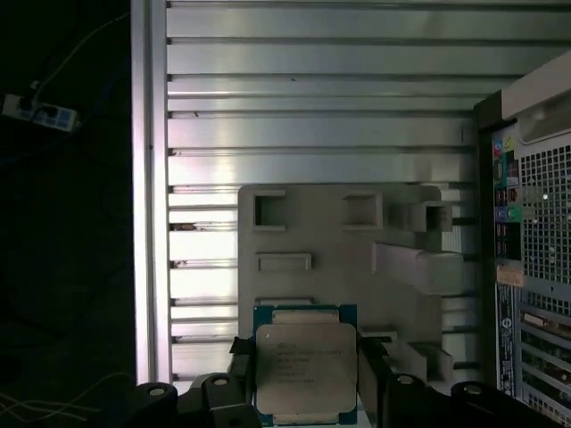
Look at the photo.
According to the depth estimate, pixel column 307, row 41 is 380 mm from the camera.
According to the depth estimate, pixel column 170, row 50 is 372 mm from the camera.
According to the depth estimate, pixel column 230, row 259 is 374 mm from the camera.
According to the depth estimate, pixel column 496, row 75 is 388 mm from the camera.
